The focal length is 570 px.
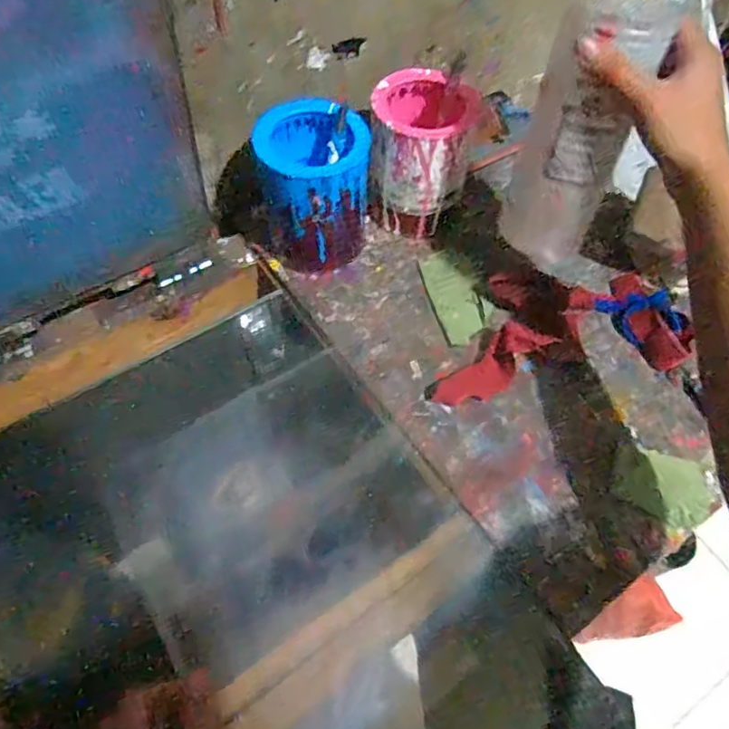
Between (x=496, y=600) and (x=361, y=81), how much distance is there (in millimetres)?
574

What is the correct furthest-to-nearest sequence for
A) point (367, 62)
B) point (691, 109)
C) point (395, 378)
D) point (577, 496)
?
1. point (367, 62)
2. point (395, 378)
3. point (577, 496)
4. point (691, 109)

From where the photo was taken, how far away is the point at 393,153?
588mm

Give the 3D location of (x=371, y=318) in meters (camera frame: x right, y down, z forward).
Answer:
(0.008, -0.048, 0.610)

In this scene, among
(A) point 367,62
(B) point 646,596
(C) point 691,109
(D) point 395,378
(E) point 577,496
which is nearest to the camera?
(C) point 691,109

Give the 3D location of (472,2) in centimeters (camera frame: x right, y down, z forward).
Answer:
(12.8, -42.8, 69.3)

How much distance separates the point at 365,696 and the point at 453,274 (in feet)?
1.38

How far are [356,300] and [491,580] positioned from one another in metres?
0.31

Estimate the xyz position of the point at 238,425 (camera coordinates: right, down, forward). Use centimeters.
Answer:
(-12.1, 5.9, 55.1)

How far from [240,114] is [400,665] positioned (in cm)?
55.5

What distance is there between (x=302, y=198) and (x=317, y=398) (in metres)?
0.19

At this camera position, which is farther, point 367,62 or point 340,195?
point 367,62

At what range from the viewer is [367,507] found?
1.673 ft

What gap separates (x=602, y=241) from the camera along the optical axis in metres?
0.65

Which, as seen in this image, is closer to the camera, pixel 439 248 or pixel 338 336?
pixel 338 336

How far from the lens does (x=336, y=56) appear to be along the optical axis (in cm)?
63.6

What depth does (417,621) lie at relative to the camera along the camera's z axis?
0.46 m

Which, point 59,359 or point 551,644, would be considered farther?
point 59,359

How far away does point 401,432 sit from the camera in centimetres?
54.5

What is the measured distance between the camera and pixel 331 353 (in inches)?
23.24

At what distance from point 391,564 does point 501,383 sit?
21.0cm

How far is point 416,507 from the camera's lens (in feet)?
1.67

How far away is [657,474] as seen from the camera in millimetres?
521
